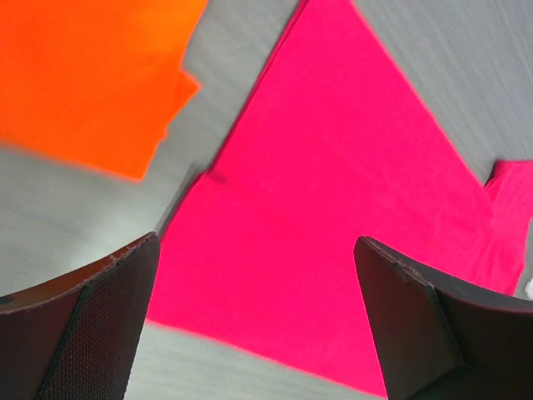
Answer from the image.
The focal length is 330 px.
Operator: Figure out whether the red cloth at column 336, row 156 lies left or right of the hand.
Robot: Right.
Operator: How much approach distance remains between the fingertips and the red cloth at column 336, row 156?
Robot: 15.6 centimeters.
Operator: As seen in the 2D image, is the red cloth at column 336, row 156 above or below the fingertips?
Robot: Above.
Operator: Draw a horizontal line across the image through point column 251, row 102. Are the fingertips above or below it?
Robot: Below.
